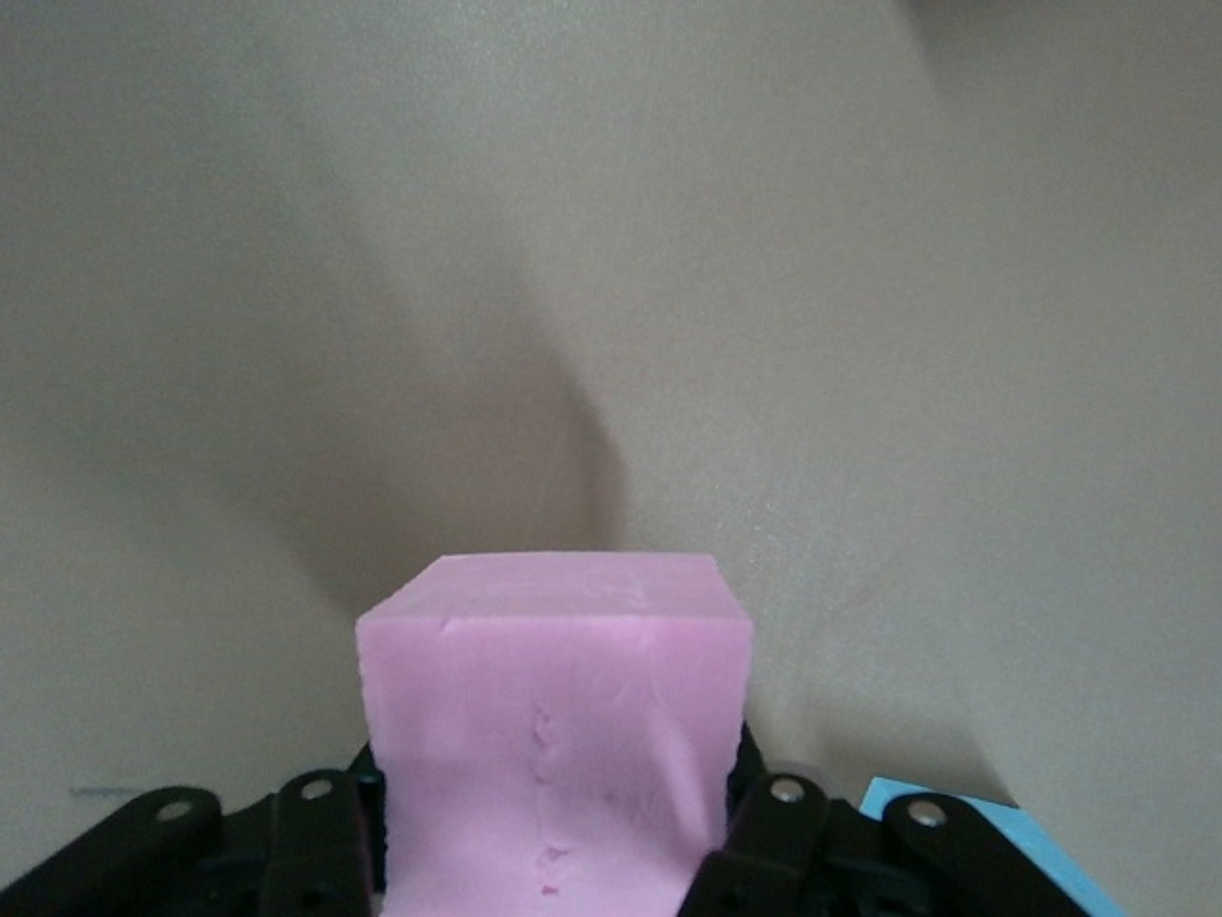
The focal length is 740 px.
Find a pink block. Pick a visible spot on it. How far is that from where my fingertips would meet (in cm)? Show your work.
Where the fingertips would meet: at (570, 746), depth ≈ 16.4 cm
Pink block: at (554, 696), depth ≈ 12.0 cm
Forward = object depth − fingertip depth = 12.0 − 16.4 = -4.4 cm
Right of the fingertips ≈ 0.0 cm
Down from the fingertips ≈ -2.5 cm
Total distance = √(forward² + right² + down²) = √((-4.4)² + 0.0² + (-2.5)²) = 5.1 cm
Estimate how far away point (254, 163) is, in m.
0.181
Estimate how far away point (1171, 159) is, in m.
0.210
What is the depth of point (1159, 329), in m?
0.221
